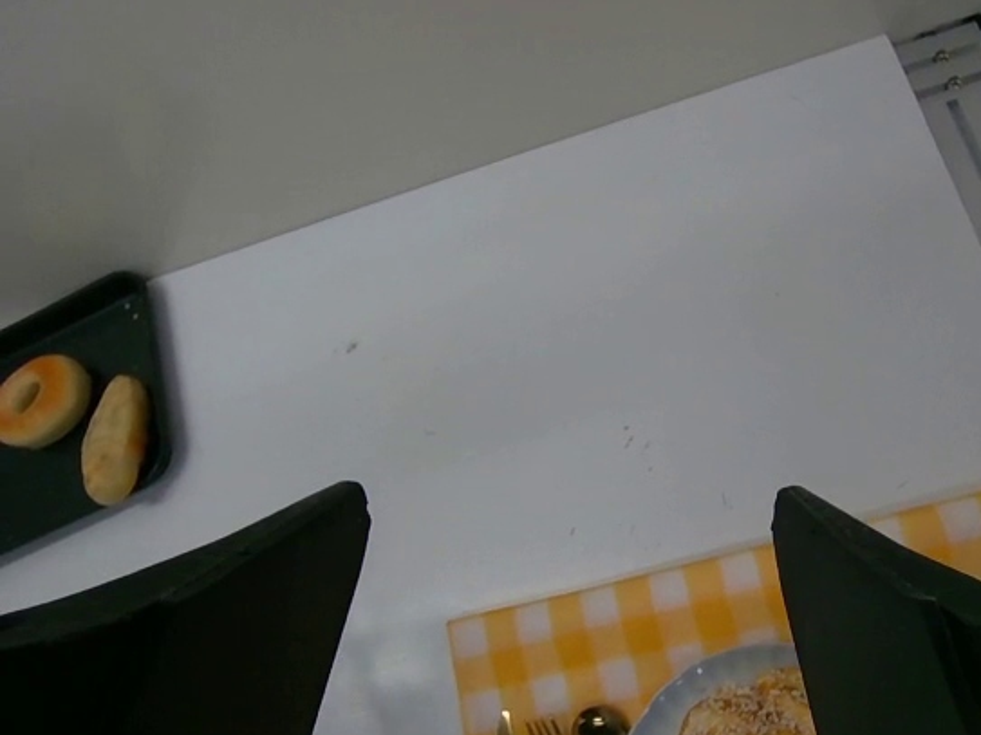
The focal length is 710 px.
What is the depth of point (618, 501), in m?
0.537
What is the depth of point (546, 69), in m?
0.564
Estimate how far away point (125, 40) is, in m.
0.471
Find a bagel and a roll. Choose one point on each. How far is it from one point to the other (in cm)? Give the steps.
Bagel: at (40, 398), depth ~ 66.5 cm
Roll: at (114, 439), depth ~ 61.5 cm
Gap in the image plane ~ 11.2 cm
Depth gap = 66.5 - 61.5 = 5.0 cm
Straight-line distance = sqrt(gap in the image plane**2 + depth gap**2) = sqrt(11.2**2 + 5.0**2) = 12.3 cm
